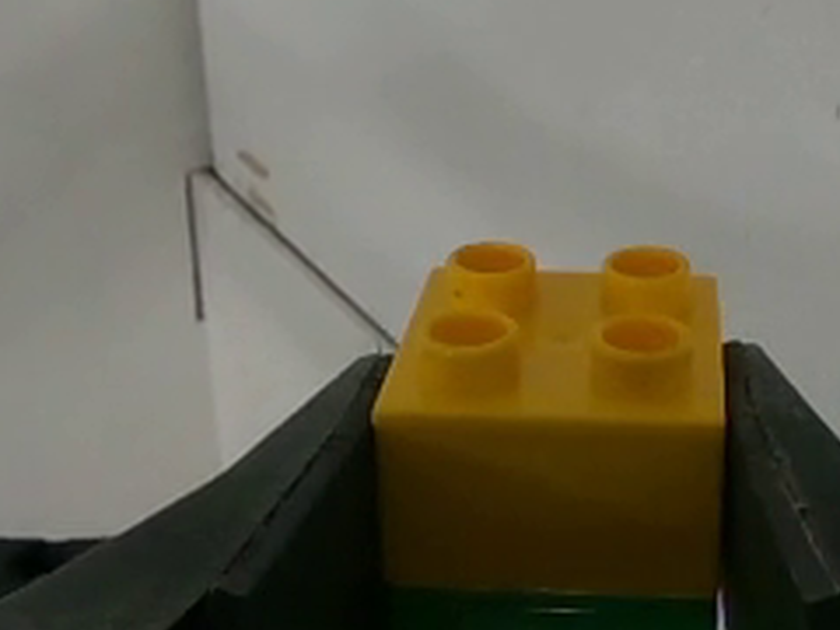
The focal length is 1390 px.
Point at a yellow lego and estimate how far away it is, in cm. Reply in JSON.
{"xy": [547, 418], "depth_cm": 12.3}
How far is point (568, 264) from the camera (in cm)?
44.9
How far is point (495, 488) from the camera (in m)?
0.125
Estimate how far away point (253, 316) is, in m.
0.686
